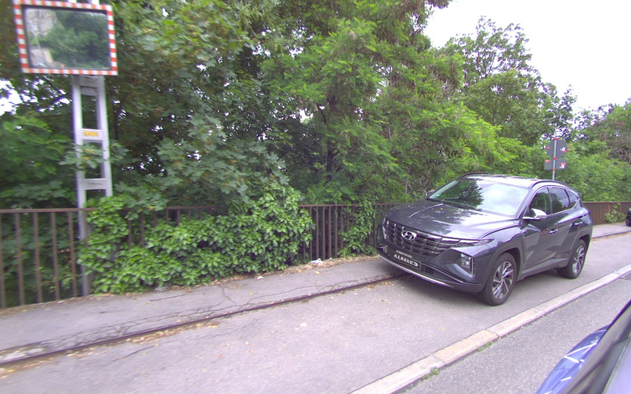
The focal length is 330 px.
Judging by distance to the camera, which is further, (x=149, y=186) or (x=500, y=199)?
(x=500, y=199)

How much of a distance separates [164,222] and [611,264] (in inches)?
339

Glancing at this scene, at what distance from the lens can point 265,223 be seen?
4.59 meters

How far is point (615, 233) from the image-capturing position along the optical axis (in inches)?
440

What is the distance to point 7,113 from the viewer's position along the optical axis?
161 inches

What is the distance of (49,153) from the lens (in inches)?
158

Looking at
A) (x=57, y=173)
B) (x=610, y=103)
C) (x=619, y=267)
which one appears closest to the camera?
(x=57, y=173)

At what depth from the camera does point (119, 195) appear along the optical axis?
3.97m

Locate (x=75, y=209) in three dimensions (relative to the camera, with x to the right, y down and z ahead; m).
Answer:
(-2.68, 0.14, 3.63)

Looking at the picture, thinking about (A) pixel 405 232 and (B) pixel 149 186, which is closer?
(B) pixel 149 186

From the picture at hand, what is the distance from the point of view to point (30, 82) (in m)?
4.72

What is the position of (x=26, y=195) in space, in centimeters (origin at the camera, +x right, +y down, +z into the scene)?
(-353, -1, 395)

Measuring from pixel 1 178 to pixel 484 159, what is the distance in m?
11.9

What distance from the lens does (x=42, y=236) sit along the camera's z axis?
4.09m

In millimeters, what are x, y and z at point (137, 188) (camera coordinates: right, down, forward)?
(-2237, -107, 4107)

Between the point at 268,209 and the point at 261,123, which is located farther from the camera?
the point at 261,123

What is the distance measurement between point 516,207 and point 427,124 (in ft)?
8.79

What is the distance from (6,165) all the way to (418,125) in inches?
264

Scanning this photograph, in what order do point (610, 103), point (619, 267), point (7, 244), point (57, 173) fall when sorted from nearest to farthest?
1. point (7, 244)
2. point (57, 173)
3. point (619, 267)
4. point (610, 103)

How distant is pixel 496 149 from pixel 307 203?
7504 millimetres

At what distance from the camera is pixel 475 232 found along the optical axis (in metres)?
4.09

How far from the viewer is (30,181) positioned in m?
4.08

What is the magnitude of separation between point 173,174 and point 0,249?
2.08 meters
